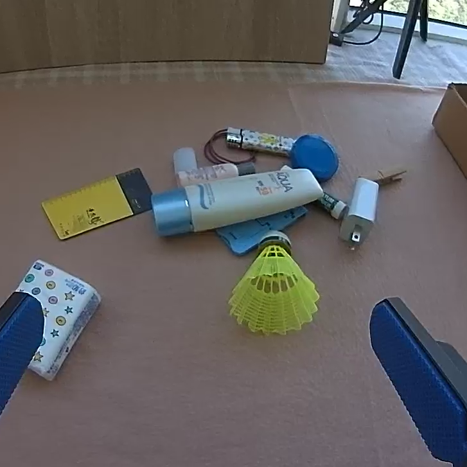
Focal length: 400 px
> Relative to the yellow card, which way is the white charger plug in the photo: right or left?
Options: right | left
right
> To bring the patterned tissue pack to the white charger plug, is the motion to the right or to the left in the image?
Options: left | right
right
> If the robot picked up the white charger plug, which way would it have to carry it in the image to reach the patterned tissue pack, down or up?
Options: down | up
down
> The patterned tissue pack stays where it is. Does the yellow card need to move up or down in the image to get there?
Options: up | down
down
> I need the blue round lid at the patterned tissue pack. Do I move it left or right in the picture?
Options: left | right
left
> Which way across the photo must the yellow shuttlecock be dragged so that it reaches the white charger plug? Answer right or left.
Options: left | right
right
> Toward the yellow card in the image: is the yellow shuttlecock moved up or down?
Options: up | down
up
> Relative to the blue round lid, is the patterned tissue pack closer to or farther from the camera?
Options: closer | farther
closer
